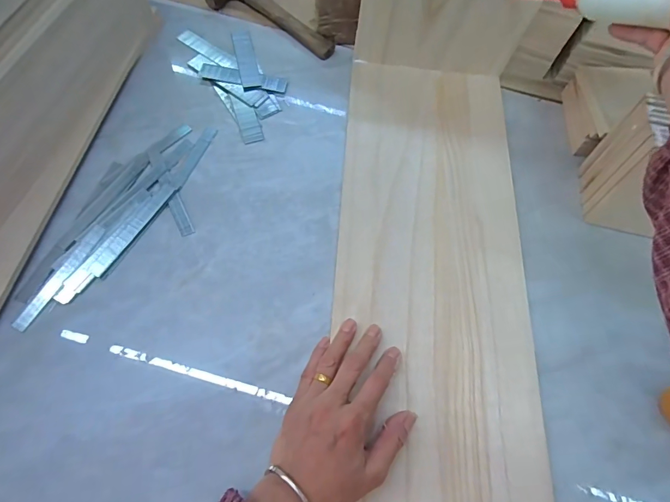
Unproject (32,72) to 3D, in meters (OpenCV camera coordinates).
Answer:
(-0.292, -0.173, 0.375)

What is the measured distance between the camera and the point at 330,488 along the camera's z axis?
282 mm

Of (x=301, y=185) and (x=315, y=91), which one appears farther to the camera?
(x=315, y=91)

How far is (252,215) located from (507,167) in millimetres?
299

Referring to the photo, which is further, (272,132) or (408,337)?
(272,132)

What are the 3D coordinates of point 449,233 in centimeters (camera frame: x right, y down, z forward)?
(12.3, -1.9, 41.6)

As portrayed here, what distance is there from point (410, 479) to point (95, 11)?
560 millimetres

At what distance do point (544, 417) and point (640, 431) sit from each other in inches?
3.71

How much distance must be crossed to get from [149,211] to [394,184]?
0.266 m

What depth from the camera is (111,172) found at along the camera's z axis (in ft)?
1.394

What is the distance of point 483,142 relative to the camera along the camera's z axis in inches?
18.29

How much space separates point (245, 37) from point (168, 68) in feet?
0.367

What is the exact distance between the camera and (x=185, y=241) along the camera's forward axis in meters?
0.399

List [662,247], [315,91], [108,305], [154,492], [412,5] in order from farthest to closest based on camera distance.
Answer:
[315,91] → [412,5] → [108,305] → [154,492] → [662,247]

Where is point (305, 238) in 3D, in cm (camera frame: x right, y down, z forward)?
(-3.2, -1.4, 41.4)

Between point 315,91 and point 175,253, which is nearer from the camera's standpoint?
point 175,253

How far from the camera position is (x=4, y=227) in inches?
14.73

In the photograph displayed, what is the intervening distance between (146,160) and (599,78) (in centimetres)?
53.4

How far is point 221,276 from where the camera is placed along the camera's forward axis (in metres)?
0.387

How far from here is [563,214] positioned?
0.448 meters

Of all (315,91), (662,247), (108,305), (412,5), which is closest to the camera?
(662,247)

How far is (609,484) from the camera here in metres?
0.337

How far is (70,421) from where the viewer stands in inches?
12.93
